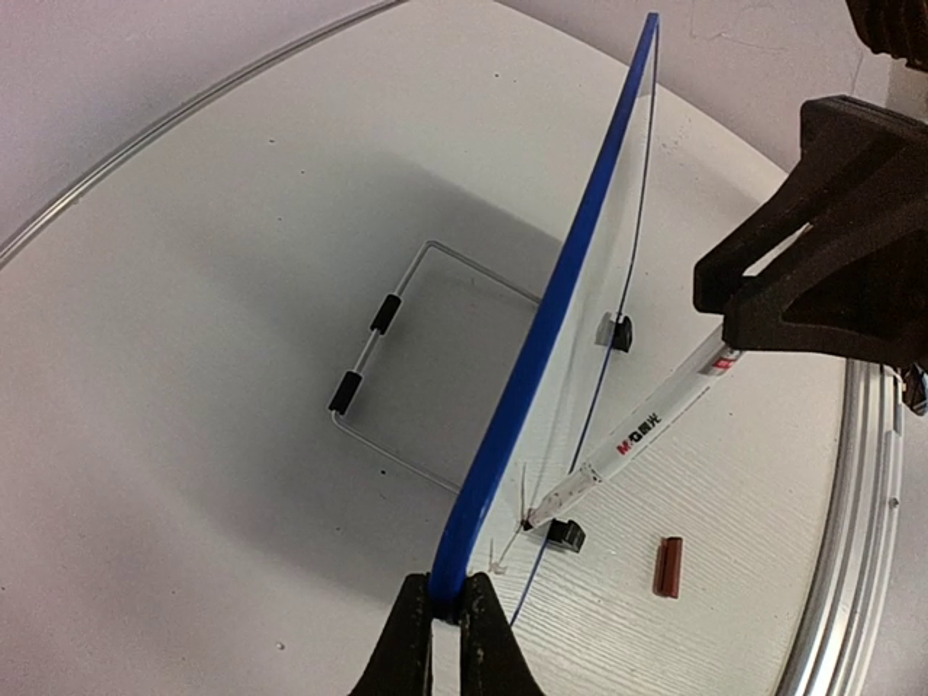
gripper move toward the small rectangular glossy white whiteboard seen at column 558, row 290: 24 mm to the right, 49 mm up, 43 mm forward
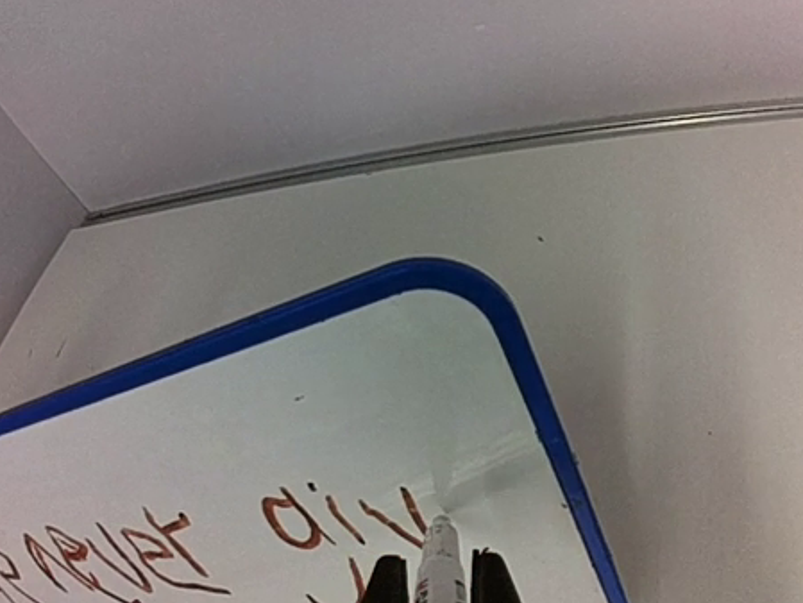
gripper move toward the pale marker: 3 mm to the left, 9 mm up, 7 mm back
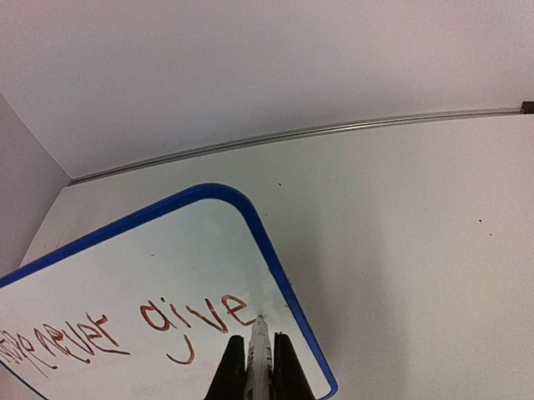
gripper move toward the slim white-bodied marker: 3 mm to the left, 8 mm up, 4 mm back
